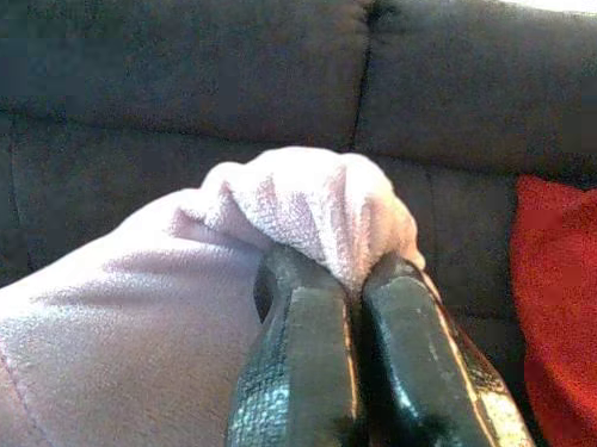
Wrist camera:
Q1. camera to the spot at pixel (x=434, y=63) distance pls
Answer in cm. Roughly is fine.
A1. It's 57 cm away.

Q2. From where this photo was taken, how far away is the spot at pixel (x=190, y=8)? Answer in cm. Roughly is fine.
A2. Maybe 51 cm.

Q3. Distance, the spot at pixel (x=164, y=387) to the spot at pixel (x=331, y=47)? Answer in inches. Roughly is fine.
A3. Best guess: 20 in.

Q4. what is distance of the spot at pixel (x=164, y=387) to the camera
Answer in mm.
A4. Roughly 95 mm from the viewpoint.

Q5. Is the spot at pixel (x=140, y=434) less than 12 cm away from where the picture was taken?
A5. Yes

